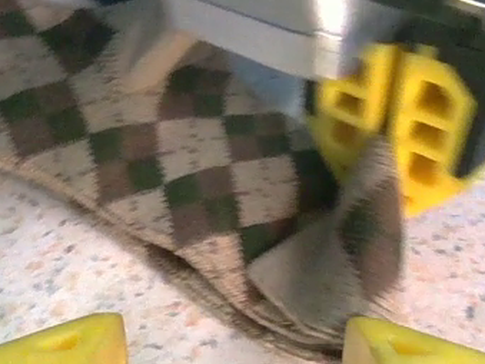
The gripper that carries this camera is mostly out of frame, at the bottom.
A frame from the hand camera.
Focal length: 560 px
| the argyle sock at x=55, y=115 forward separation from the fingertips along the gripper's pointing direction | 9.5 cm |
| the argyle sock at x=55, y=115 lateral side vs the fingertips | left |
